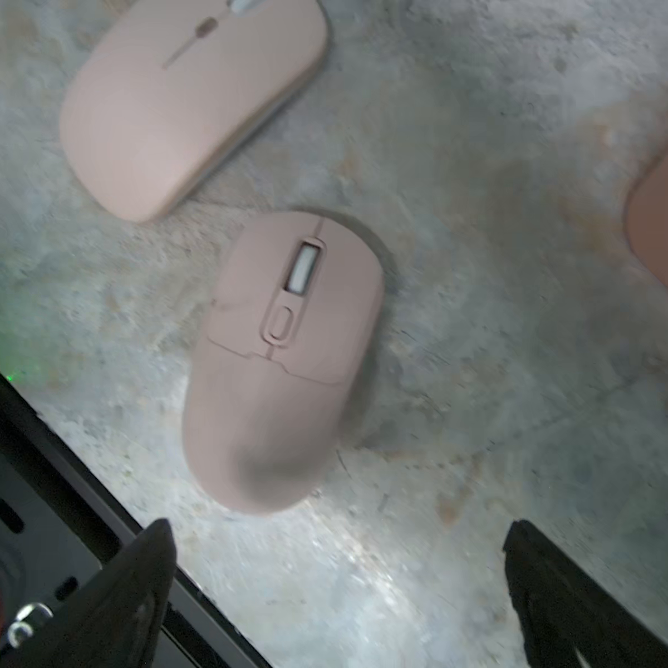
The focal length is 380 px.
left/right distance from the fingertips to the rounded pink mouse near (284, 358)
left 16 mm
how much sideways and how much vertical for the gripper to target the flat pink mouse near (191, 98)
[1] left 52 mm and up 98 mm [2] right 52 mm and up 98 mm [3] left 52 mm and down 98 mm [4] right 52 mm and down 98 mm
1
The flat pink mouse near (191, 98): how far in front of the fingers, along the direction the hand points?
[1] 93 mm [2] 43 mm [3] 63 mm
1
